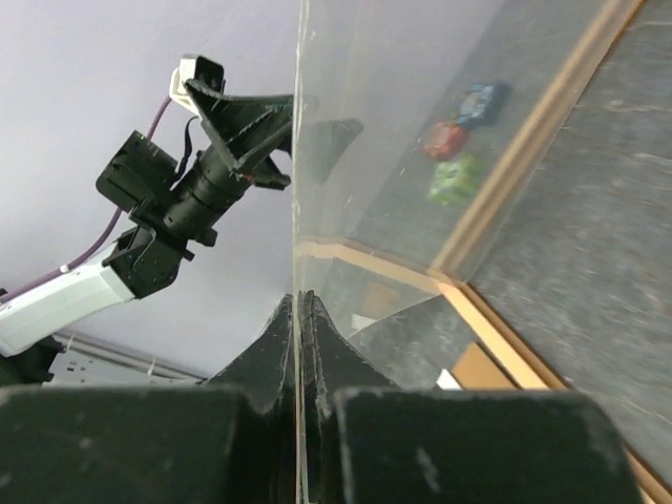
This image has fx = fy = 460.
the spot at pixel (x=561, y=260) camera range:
38 cm
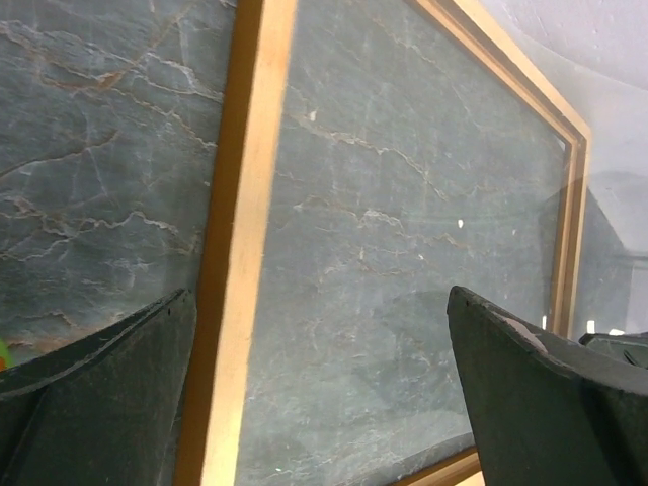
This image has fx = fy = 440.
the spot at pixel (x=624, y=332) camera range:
76 cm
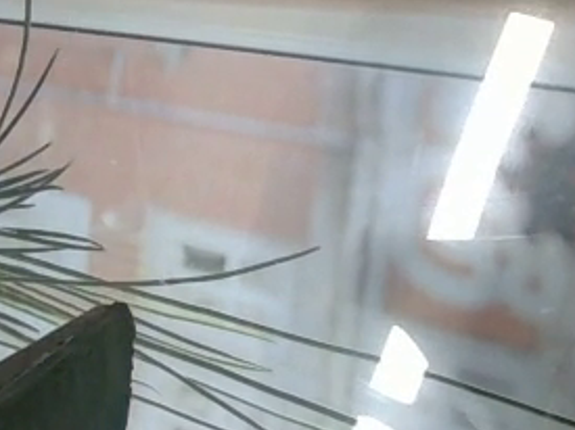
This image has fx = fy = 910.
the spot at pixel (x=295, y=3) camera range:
18 cm
